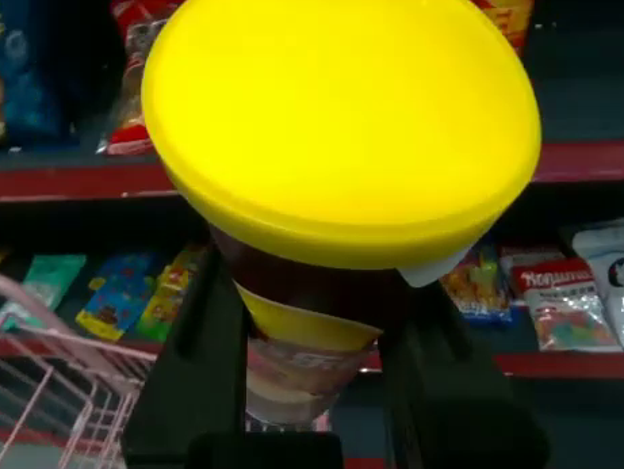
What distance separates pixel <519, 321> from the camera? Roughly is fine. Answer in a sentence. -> The camera is separated from pixel <519, 321> by 0.78 m.
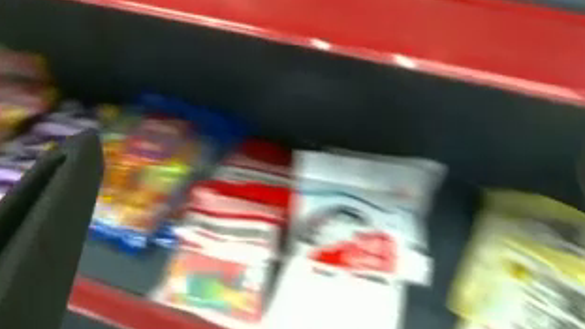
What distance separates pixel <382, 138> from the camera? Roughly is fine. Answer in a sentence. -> The camera is separated from pixel <382, 138> by 0.78 m.
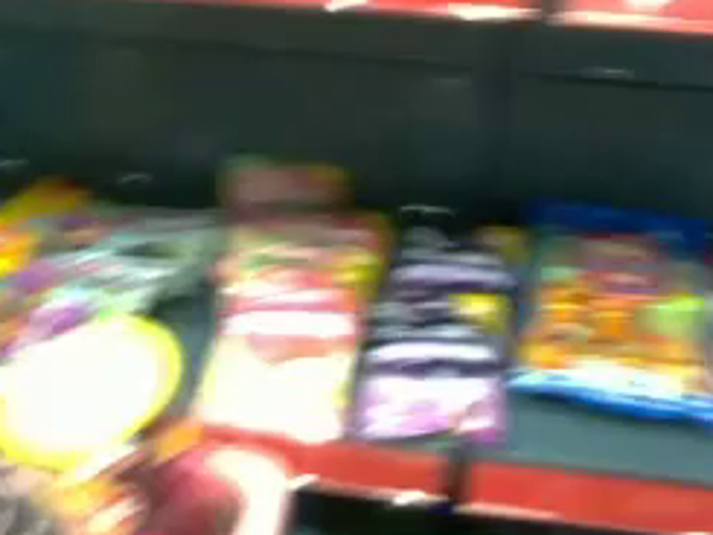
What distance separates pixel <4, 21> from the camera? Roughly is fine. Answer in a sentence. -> The camera is separated from pixel <4, 21> by 0.85 m.
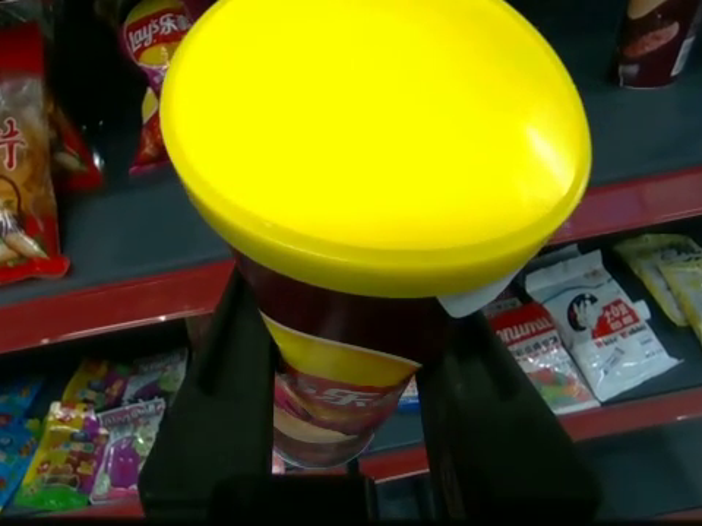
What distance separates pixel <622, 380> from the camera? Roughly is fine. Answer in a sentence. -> The camera is separated from pixel <622, 380> by 0.71 m.
